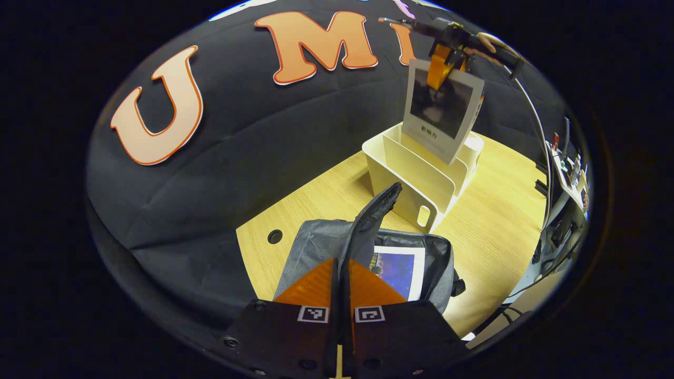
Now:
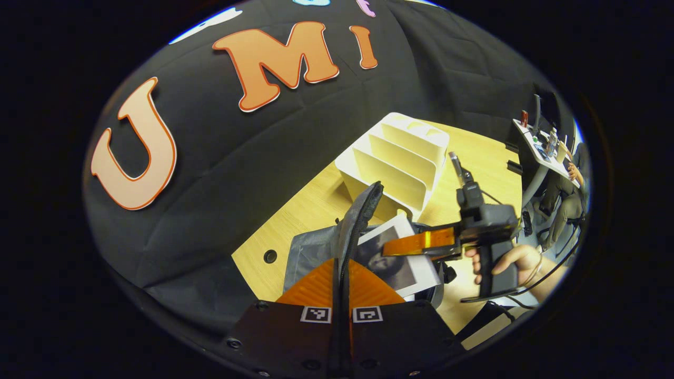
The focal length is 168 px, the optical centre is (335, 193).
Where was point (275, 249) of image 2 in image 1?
[281, 230]
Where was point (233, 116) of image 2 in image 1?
[266, 86]
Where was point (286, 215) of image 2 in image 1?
[302, 197]
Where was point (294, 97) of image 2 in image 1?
[329, 78]
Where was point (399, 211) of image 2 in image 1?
[422, 209]
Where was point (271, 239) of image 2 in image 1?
[280, 219]
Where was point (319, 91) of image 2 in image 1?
[356, 77]
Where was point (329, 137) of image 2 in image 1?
[361, 125]
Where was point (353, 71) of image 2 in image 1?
[391, 65]
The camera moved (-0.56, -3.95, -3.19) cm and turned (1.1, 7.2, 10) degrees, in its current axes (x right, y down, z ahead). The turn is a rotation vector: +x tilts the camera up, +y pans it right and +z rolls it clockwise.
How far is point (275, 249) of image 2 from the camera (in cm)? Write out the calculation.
Match in image 1: (281, 230)
Lens distortion: too large to triangulate
Depth: about 54.7 cm
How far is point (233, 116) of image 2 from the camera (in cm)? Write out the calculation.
Match in image 1: (266, 86)
Lens distortion: too large to triangulate
Depth: about 32.9 cm
